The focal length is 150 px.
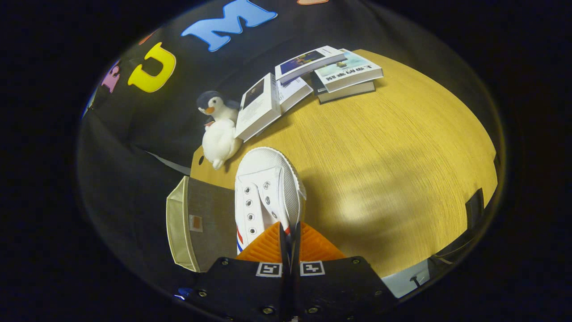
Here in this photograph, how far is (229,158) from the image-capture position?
508 millimetres

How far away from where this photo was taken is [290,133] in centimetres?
38.8

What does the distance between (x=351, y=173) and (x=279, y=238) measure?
8.38 inches

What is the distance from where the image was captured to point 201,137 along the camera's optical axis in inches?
31.81

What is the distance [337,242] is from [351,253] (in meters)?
0.04

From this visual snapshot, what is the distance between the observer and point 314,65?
1.080 ft

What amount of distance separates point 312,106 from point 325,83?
9.5 cm

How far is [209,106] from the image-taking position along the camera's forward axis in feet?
1.36

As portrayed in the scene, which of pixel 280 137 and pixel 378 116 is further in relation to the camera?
pixel 280 137

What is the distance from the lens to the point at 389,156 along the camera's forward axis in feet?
0.77

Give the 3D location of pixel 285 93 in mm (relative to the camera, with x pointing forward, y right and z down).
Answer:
(385, -14, -248)

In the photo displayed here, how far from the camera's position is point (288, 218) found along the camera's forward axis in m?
0.13

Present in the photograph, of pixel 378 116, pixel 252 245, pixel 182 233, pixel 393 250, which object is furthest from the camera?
pixel 182 233

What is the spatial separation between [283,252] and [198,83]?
32.17 inches

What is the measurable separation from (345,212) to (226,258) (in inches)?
9.28

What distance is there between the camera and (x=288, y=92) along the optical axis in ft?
1.24

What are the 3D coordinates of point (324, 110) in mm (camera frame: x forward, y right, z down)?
(352, 91, -169)

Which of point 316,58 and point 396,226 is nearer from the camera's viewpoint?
point 396,226

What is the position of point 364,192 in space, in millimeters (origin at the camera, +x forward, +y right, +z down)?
(245, 138, 54)

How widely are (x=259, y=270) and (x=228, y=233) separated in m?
0.30

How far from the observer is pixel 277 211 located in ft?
0.45

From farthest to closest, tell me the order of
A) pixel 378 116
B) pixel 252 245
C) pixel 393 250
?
pixel 378 116 → pixel 393 250 → pixel 252 245

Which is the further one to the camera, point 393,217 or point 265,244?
point 393,217
